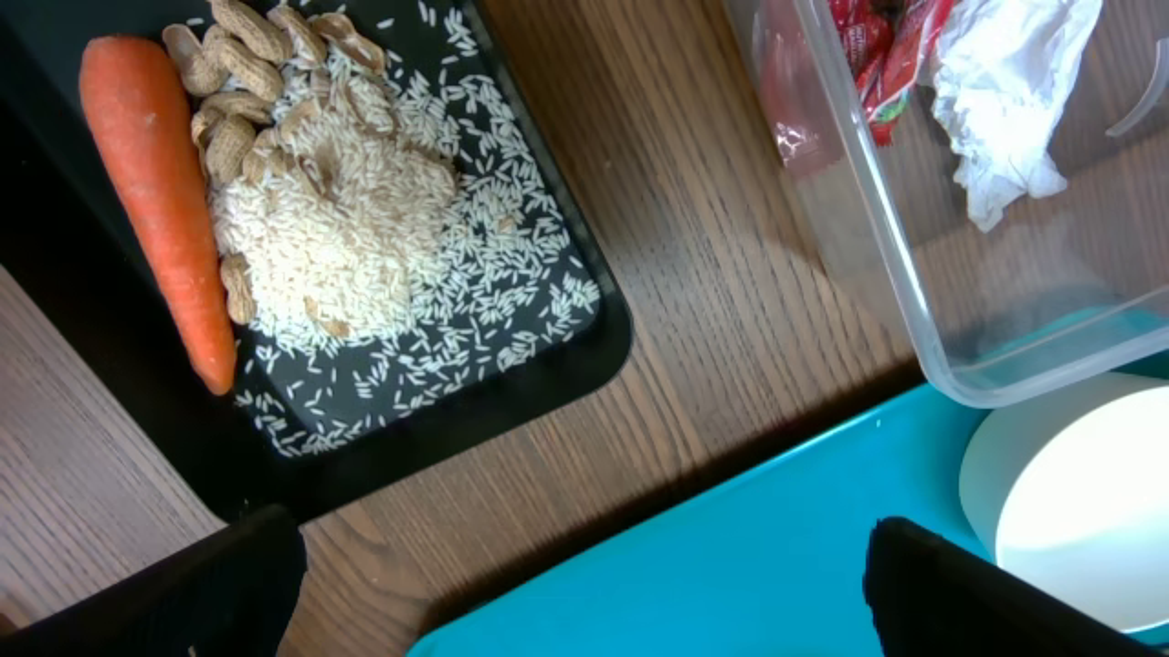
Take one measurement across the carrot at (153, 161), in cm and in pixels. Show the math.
Real size ≈ 13.3 cm
Edges: (112, 37), (229, 388)
Apparent size = sqrt((229 - 112)^2 + (388 - 37)^2) = 370 px
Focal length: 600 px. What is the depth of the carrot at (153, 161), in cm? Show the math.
Depth = focal length * real size / apparent size = 600 * 13.3 / 370 = 21.6 cm
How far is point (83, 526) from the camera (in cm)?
28.5
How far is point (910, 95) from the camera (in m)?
0.230
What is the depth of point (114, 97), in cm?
19.6
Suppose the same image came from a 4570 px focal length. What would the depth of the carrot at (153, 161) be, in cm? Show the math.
Depth = focal length * real size / apparent size = 4570 * 13.3 / 370 = 164.3 cm
